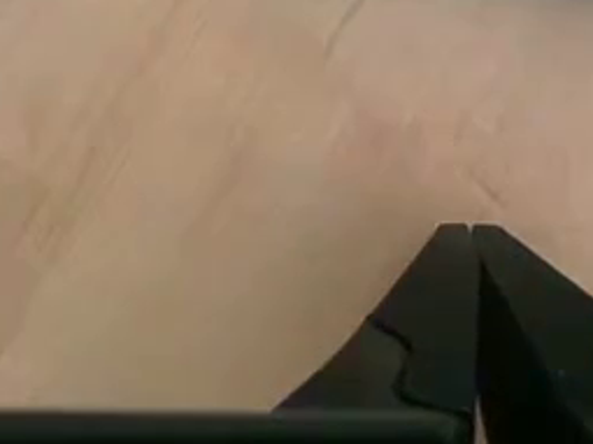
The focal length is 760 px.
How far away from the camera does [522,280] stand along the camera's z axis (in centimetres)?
8.7

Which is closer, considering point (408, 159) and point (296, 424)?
point (296, 424)

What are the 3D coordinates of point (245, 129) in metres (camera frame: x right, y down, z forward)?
(-0.007, -0.013, 0.104)

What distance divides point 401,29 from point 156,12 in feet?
0.113

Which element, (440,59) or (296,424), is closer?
(296,424)

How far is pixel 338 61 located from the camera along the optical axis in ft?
0.339

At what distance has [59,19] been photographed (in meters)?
0.109

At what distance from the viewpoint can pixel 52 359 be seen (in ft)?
0.350

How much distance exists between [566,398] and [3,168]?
8.1 cm

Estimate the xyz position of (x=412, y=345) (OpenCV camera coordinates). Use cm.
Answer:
(1.1, 1.2, 7.2)

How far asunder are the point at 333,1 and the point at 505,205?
3.7 cm

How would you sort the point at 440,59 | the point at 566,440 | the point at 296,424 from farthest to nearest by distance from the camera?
the point at 440,59 > the point at 566,440 > the point at 296,424

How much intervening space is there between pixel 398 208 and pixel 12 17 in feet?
0.200

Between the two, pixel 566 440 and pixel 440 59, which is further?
pixel 440 59

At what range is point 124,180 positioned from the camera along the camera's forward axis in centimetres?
10.6

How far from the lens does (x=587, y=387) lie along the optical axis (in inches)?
2.48

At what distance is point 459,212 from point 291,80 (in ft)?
0.097

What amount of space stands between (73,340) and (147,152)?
0.088ft

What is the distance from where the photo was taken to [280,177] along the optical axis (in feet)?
0.340

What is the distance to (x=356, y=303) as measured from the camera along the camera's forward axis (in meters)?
0.103

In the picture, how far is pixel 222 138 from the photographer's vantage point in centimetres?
10.5

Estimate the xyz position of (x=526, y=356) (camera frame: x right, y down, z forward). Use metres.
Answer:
(0.023, 0.013, 0.073)

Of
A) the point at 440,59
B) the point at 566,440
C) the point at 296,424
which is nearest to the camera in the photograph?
the point at 296,424
